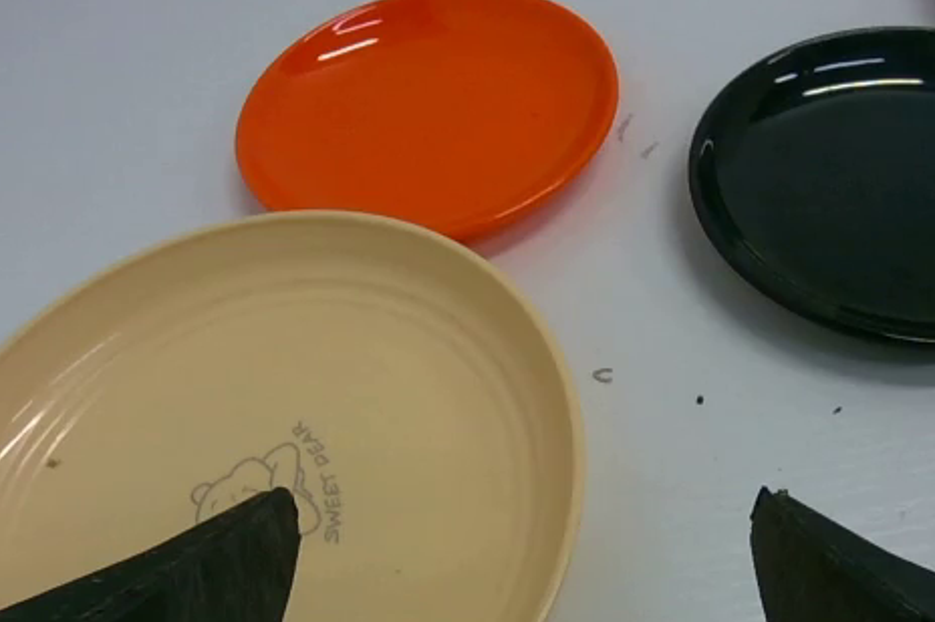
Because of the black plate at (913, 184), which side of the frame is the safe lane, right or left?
left
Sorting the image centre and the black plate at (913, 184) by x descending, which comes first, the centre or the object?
the object
